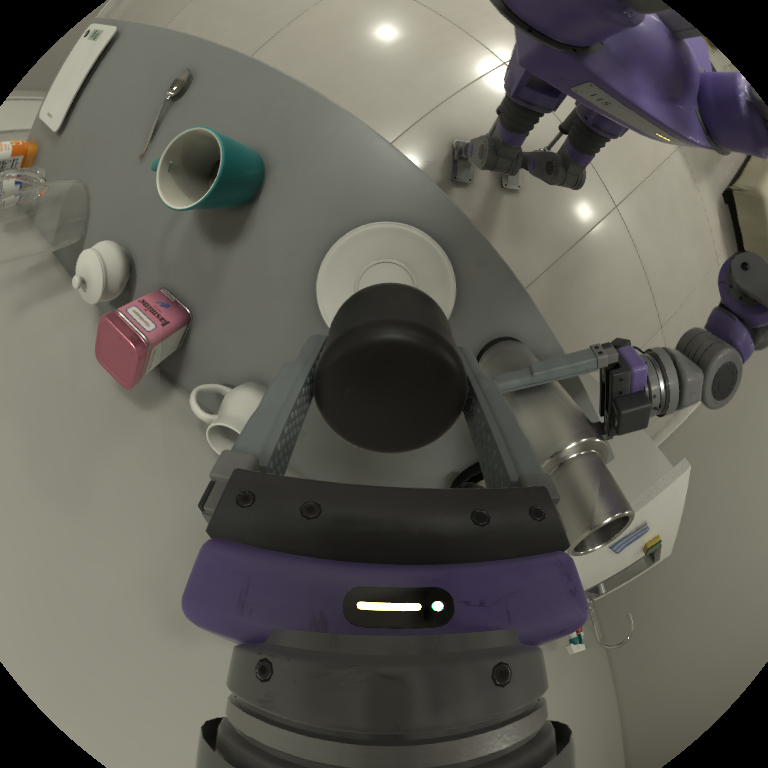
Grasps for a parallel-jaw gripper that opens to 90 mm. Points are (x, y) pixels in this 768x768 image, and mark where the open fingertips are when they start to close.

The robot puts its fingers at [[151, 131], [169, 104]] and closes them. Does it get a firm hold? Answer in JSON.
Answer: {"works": false, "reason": "too_narrow"}

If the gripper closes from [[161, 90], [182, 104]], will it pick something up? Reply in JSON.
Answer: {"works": true}

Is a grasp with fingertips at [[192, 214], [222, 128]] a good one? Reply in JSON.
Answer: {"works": true}

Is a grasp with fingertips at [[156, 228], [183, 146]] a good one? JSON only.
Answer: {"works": false, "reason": "finger_hits_object"}

